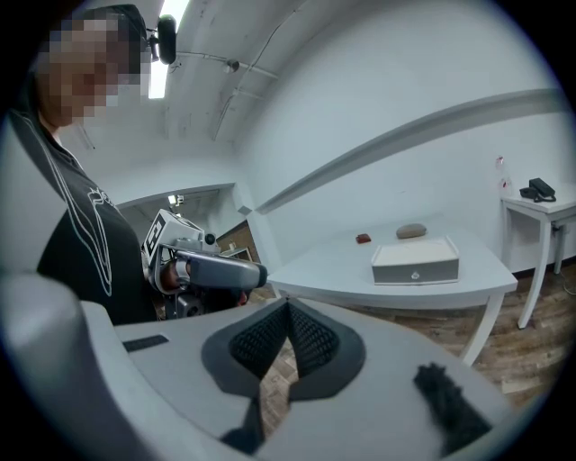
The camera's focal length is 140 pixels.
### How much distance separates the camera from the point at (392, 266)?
I'd say 32 centimeters.

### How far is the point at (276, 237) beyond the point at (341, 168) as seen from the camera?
109 centimeters, approximately.

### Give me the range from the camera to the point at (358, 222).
131 centimeters or so.

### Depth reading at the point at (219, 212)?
It's about 405 centimeters away.

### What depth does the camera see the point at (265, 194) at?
It's roughly 205 centimeters from the lens.

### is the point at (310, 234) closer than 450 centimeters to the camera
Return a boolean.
True

